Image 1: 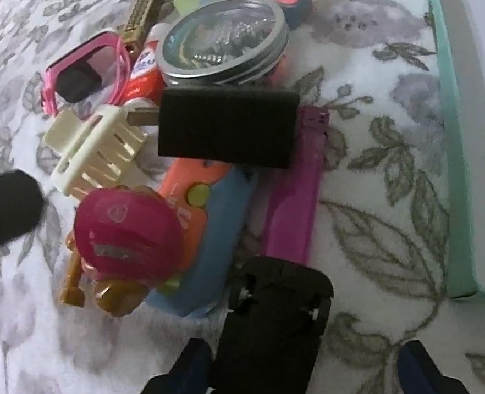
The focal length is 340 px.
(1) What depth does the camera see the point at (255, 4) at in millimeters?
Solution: 170
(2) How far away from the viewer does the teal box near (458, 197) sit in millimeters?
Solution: 112
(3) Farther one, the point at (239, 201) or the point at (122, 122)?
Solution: point at (122, 122)
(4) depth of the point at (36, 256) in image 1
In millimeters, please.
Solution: 181
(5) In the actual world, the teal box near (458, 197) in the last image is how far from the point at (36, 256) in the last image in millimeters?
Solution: 225
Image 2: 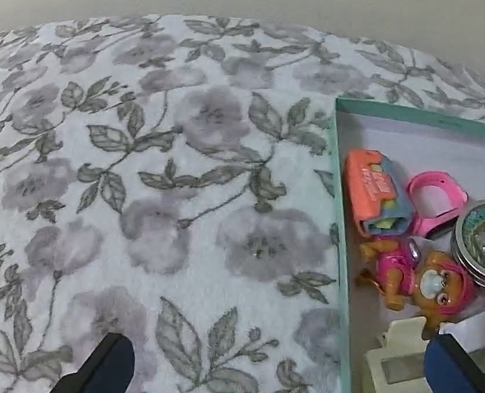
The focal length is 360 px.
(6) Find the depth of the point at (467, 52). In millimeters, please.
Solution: 378
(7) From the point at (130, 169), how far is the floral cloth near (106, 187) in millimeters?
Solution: 25
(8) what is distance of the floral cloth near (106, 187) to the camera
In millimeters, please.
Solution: 271
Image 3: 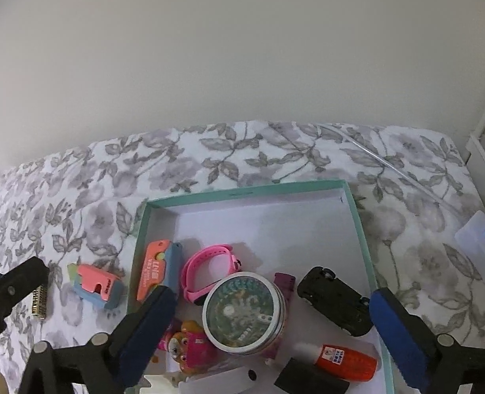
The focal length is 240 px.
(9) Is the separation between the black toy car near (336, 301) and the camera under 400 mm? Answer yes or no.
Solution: yes
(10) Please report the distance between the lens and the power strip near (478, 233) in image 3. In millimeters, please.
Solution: 178
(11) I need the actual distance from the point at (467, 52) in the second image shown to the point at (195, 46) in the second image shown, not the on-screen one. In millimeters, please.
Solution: 348
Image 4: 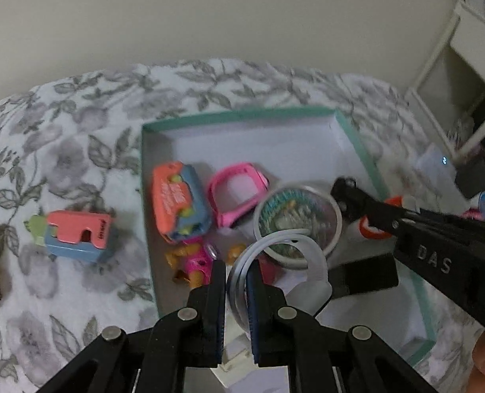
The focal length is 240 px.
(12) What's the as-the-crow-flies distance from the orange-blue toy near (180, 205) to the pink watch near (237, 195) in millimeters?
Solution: 63
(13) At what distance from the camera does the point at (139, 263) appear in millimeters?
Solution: 187
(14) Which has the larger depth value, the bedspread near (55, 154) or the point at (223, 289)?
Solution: bedspread near (55, 154)
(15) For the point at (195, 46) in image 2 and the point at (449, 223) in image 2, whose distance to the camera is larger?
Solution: point at (195, 46) in image 2
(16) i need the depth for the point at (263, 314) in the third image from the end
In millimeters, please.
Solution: 213
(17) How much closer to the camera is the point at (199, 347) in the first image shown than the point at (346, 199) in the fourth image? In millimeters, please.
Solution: 111
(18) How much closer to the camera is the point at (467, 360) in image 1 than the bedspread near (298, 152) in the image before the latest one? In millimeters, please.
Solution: 223
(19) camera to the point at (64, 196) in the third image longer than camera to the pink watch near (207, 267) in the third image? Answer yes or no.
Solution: yes
